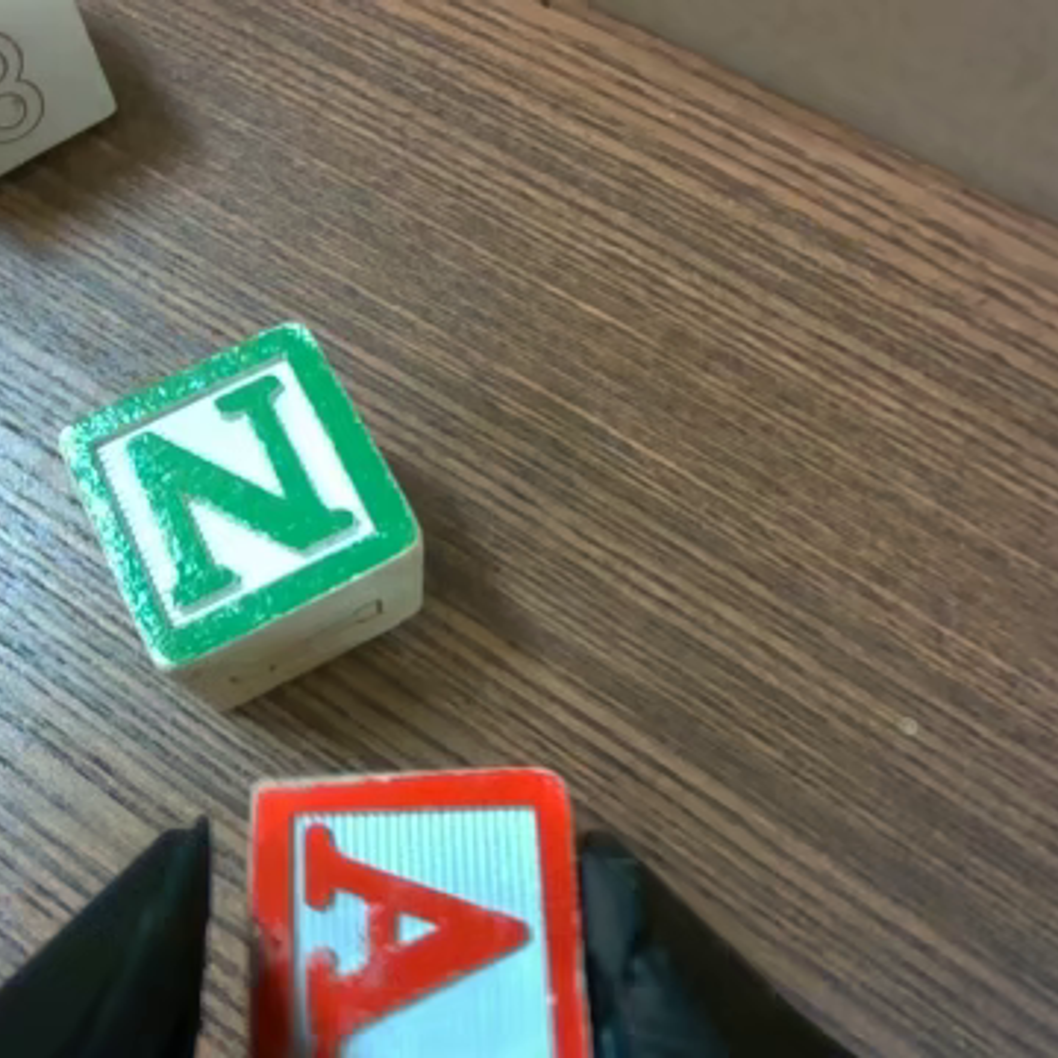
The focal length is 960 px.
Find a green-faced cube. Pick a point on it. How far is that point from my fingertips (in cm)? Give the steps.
Where the fingertips would meet: at (388, 876), depth ≈ 9.5 cm
Green-faced cube: at (245, 504), depth ≈ 10.1 cm
Forward = object depth - fingertip depth = 10.1 - 9.5 = 0.6 cm
Right of the fingertips ≈ -1.5 cm
Down from the fingertips ≈ -3.7 cm
Total distance = √(forward² + right² + down²) = √(0.6² + (-1.5)² + (-3.7)²) = 4.0 cm
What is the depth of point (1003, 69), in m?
0.13
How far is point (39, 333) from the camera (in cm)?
14.1
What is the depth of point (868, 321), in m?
0.14
